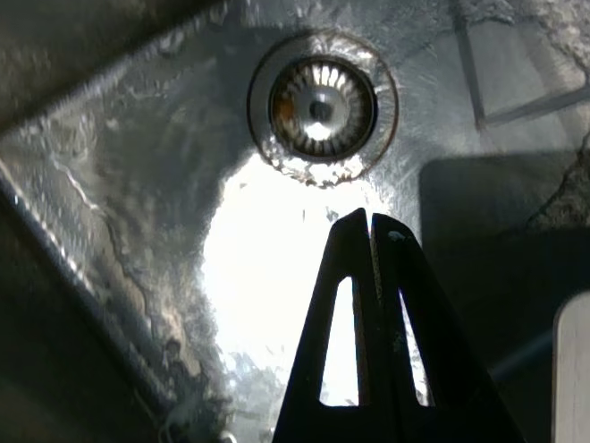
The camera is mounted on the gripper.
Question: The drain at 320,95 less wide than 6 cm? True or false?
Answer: false

